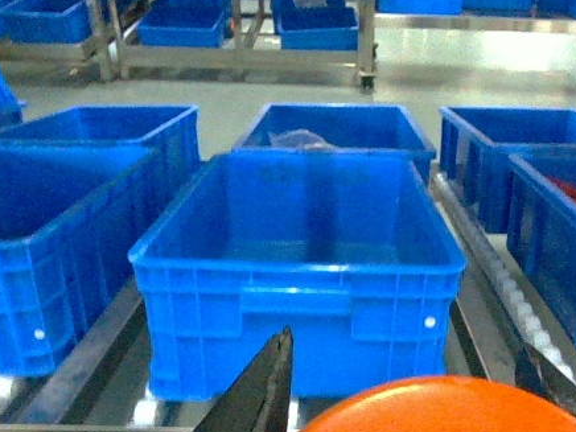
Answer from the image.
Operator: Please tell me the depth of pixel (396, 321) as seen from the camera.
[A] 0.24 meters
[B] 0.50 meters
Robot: [B]
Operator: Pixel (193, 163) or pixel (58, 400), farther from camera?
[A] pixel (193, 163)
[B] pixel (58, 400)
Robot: [A]
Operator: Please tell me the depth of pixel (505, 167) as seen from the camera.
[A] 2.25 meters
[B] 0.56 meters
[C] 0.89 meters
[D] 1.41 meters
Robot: [C]
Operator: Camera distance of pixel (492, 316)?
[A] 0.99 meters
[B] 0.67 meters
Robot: [B]
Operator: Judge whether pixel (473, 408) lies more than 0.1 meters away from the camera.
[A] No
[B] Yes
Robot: [A]
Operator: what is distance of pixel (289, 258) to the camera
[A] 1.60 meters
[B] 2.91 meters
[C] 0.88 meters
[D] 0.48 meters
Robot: [C]
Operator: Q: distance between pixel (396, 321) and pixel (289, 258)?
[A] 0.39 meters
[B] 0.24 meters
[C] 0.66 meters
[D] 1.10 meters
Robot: [A]
